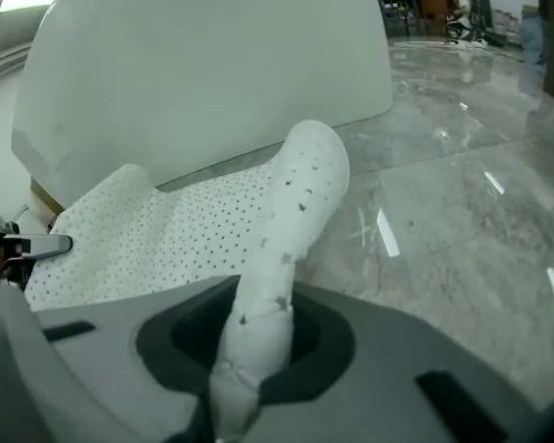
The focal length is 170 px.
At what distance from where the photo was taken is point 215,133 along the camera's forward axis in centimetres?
27.9

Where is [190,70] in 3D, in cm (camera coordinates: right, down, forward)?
(-13.5, -24.0, 18.1)

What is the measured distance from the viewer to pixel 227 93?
22.1 cm

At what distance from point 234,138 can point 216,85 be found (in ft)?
0.345

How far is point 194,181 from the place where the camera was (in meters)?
0.329

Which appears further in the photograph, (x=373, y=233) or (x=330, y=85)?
(x=330, y=85)

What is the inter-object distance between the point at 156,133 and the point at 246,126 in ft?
0.642

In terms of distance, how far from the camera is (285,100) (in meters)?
0.240

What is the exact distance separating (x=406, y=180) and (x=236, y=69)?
0.286 meters

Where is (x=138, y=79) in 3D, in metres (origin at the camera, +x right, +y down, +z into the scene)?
(-0.241, -0.245, 0.171)

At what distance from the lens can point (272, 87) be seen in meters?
0.220

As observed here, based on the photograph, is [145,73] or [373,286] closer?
[373,286]

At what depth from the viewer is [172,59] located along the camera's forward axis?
0.160 metres

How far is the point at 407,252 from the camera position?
5.54 inches

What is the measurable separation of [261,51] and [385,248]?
11.89 inches

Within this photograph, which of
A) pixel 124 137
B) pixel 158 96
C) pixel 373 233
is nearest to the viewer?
pixel 373 233

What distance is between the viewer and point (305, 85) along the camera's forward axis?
0.719 ft
